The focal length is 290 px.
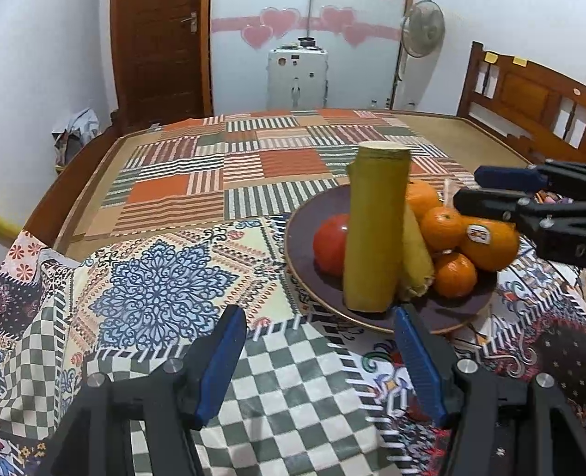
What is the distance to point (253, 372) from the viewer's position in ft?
0.578

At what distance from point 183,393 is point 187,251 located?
21.8cm

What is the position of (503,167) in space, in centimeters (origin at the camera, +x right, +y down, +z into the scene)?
(15.7, -5.4, 16.6)

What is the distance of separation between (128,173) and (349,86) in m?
1.802

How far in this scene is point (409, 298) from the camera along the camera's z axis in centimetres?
19.2

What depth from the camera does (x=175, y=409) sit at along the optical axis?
2.31 inches

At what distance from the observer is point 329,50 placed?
1754mm

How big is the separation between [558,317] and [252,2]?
217.4 cm

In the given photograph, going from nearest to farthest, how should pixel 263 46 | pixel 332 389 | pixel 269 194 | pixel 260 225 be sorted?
pixel 332 389, pixel 260 225, pixel 269 194, pixel 263 46

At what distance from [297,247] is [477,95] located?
171.0 cm

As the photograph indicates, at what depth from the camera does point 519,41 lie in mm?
844

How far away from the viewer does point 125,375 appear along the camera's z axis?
158 mm

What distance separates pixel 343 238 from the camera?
0.681 feet

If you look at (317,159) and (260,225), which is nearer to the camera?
(260,225)

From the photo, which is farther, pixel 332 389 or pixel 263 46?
pixel 263 46

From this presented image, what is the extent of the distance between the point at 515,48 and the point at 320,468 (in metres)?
1.785

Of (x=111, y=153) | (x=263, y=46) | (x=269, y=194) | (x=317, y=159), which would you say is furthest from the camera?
(x=263, y=46)

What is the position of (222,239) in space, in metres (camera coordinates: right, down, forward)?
(-0.071, 0.002, 0.282)

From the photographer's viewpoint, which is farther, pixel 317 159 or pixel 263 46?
pixel 263 46

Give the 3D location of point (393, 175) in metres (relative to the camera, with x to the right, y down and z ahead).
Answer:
(0.059, -0.037, 0.157)

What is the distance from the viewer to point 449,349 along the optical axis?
0.252 ft

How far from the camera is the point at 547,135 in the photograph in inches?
34.40

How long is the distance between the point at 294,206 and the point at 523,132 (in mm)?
1310
